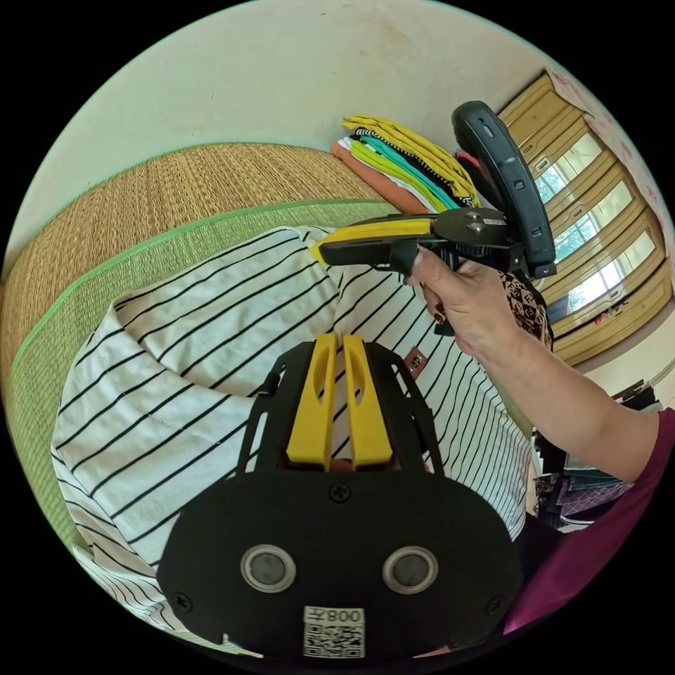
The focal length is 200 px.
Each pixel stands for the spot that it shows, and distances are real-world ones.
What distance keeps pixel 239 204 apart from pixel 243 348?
0.644 ft

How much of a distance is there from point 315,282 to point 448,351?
0.20 meters

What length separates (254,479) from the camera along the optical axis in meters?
0.05

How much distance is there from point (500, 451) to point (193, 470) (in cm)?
41.7

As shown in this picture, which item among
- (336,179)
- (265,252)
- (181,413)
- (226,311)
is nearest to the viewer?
(181,413)

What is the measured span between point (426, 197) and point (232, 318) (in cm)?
43.8

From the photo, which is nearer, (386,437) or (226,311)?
(386,437)

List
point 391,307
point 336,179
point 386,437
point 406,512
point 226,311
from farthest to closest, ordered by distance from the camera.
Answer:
1. point 336,179
2. point 391,307
3. point 226,311
4. point 386,437
5. point 406,512

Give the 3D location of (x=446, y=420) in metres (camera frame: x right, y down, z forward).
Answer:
(0.125, 0.091, 0.207)

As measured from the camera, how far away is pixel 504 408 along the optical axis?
28.9cm

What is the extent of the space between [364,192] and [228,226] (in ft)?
1.08

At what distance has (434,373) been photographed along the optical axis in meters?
0.23

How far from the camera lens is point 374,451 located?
0.06m

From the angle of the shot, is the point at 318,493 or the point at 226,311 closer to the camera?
the point at 318,493

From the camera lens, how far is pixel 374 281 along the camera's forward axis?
24.0cm

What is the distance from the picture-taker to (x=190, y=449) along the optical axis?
97mm

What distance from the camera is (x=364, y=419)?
0.07 metres

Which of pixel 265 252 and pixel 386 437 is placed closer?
pixel 386 437

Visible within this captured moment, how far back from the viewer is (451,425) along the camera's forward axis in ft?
0.69

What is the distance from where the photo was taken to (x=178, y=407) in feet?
0.34

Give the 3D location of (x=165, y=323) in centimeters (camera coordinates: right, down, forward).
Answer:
(-13.7, -1.5, 11.7)

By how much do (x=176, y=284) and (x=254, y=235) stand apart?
10.0cm

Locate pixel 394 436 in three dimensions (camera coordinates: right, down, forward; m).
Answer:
(0.020, 0.034, 0.067)
